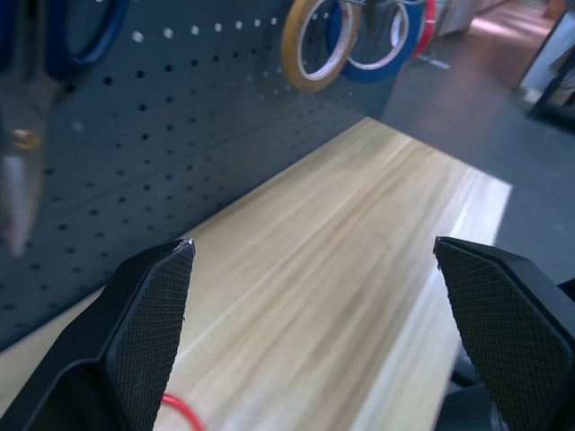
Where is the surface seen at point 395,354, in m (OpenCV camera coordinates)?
(0.097, 0.124, 0.316)

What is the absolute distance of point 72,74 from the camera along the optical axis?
16.7 centimetres

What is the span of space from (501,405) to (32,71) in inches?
8.11

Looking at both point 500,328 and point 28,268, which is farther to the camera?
point 28,268

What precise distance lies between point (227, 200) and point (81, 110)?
0.207m

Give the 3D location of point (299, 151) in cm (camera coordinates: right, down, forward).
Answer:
(1.7, -9.0, 48.9)

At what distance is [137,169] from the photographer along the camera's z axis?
26.6 centimetres

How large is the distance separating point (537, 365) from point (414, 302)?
0.316 metres

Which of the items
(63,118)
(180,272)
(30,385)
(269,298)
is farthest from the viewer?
(269,298)

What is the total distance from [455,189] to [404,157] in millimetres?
96

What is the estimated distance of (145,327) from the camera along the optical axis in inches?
2.76

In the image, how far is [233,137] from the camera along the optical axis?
0.344m

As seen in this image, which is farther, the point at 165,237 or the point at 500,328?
the point at 165,237

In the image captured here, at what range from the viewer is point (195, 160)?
31.6 centimetres

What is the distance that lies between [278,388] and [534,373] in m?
0.242

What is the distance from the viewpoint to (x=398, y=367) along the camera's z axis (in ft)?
1.010

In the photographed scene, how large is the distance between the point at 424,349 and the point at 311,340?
0.354ft

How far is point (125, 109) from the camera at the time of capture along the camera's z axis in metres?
0.229

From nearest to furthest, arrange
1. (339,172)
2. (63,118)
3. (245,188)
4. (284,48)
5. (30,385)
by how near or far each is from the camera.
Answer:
(30,385), (63,118), (284,48), (245,188), (339,172)

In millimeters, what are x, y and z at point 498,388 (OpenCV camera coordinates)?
(45, 37, 75)

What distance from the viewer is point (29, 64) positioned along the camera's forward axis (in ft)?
0.500

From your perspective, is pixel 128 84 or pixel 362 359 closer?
pixel 128 84

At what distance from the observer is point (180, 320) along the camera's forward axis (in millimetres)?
91
